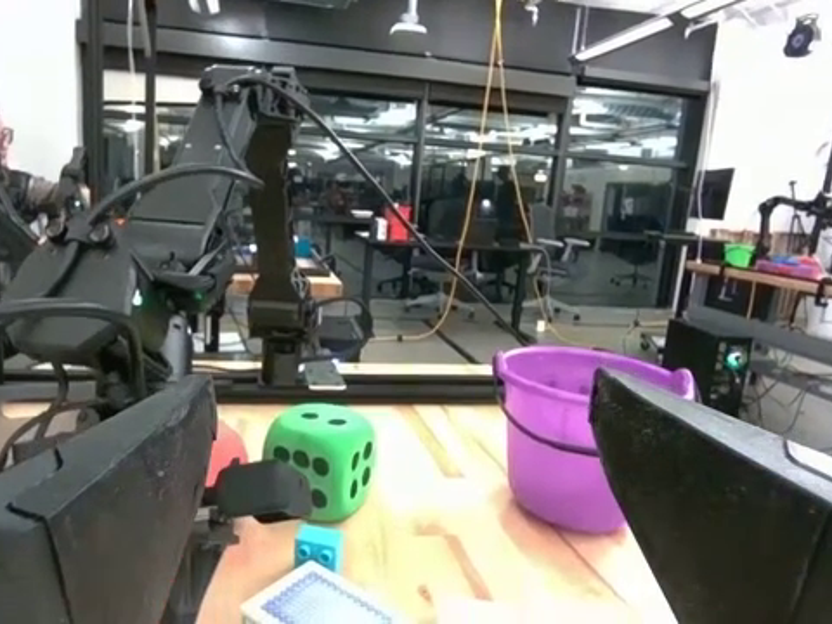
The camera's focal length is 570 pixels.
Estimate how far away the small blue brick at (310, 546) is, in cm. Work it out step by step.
True size: about 3.4 cm
Opposite edges: (294, 544), (342, 551)
Size in pixels = sqrt((342 - 294)^2 + (551 - 544)^2) = 49 px
Depth = focal length * true size / size in pixels = 570 * 3.4 / 49 = 39.6 cm
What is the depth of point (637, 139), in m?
4.96
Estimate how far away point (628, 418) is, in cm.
9.4
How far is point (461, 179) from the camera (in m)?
4.75
